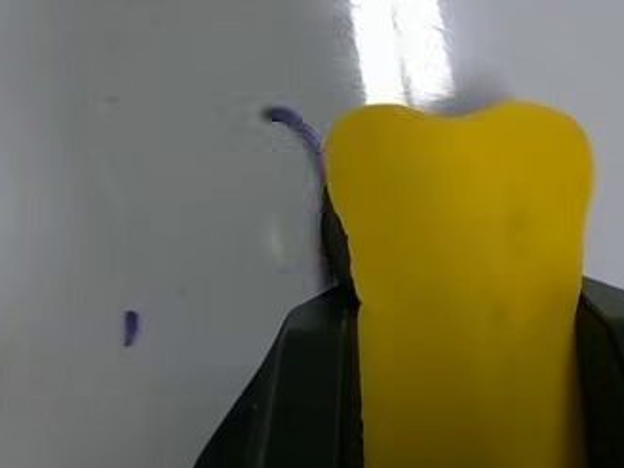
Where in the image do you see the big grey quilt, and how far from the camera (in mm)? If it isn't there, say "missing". missing
